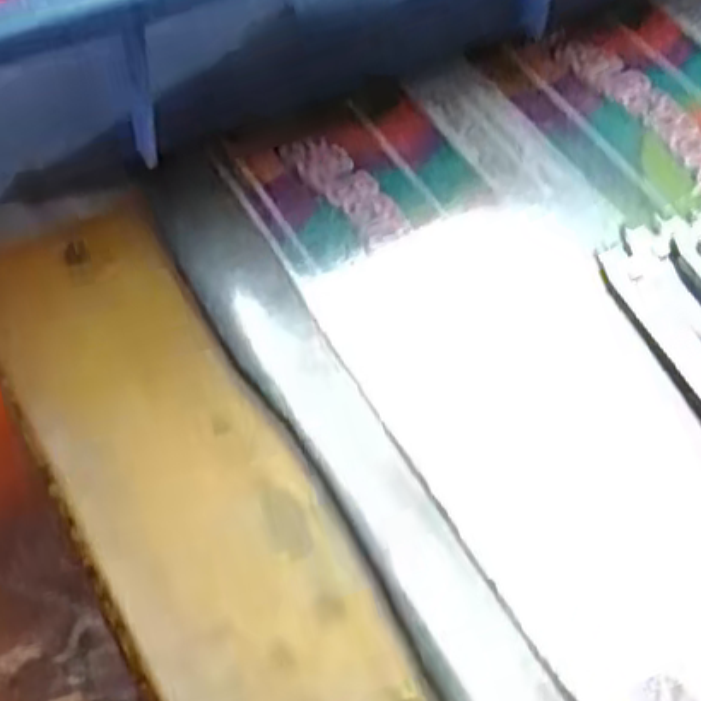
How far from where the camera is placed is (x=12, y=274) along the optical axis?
0.32 metres

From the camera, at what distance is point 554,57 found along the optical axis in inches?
15.03

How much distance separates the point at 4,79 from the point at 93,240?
6.4cm

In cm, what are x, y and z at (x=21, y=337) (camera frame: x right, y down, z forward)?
(-9.2, -0.4, 30.8)

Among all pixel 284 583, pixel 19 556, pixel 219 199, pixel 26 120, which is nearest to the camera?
pixel 284 583

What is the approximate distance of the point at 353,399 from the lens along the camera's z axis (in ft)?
0.97

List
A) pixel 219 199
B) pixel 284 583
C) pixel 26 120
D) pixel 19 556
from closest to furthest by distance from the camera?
pixel 284 583, pixel 26 120, pixel 219 199, pixel 19 556

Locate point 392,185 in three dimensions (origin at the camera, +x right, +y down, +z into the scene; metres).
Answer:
(0.013, -0.053, 0.342)

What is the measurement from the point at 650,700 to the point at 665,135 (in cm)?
18.8

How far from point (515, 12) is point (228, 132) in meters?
0.11

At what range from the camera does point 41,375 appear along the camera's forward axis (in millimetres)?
300

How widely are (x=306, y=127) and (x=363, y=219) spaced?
0.142ft

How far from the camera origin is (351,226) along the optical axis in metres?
0.33

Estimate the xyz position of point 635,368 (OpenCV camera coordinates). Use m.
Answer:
(0.080, 0.005, 0.308)

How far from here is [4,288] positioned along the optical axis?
1.049ft

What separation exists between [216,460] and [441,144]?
137mm

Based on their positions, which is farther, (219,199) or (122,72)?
(219,199)

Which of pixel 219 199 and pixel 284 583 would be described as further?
pixel 219 199

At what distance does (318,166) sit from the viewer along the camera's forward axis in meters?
0.35

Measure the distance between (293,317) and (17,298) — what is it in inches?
3.19

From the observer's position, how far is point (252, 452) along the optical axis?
0.28 meters

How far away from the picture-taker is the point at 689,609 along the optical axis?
0.888 ft

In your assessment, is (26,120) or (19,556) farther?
(19,556)
